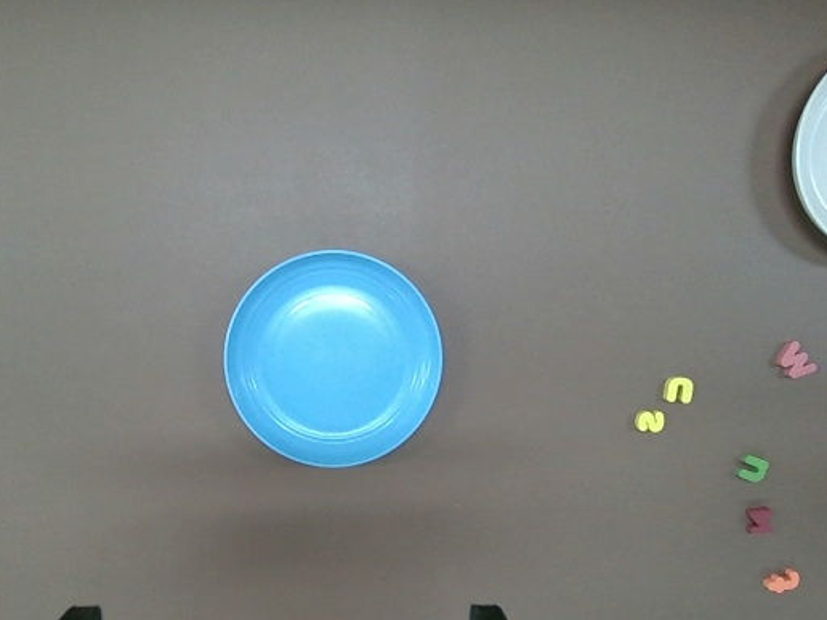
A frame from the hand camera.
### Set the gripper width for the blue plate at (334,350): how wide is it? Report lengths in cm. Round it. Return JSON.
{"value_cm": 20}

